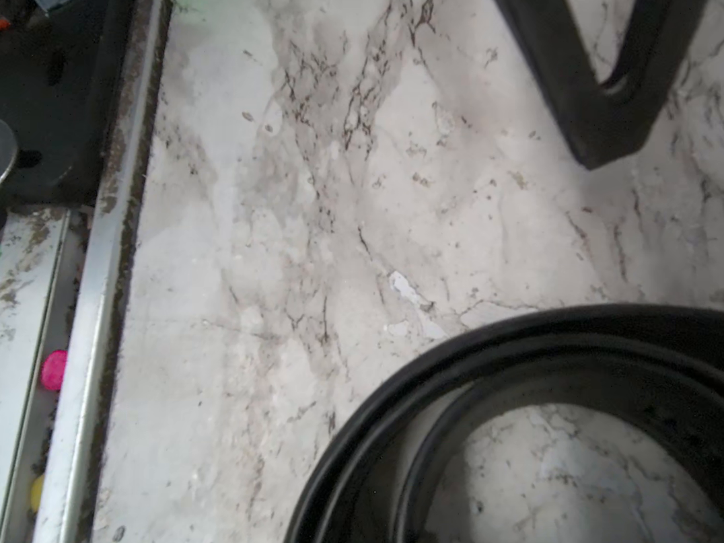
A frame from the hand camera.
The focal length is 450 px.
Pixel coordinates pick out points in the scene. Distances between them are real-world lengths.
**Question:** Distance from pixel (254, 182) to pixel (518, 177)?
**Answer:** 3.5in

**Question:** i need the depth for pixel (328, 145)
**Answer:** 6.4in

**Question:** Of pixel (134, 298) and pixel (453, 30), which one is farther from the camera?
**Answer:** pixel (453, 30)

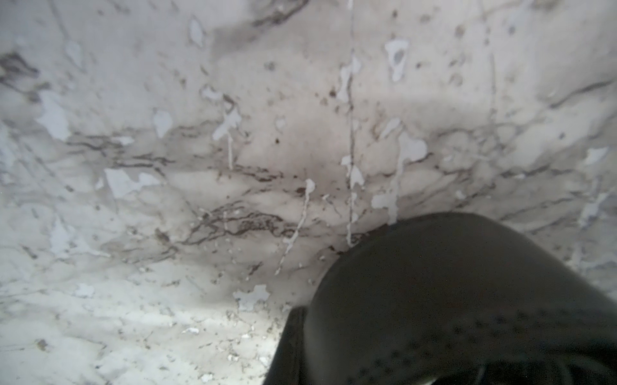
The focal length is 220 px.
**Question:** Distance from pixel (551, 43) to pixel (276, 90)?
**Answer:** 3.1in

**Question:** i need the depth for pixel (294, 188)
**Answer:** 2.9in

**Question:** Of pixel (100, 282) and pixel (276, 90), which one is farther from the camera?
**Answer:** pixel (100, 282)

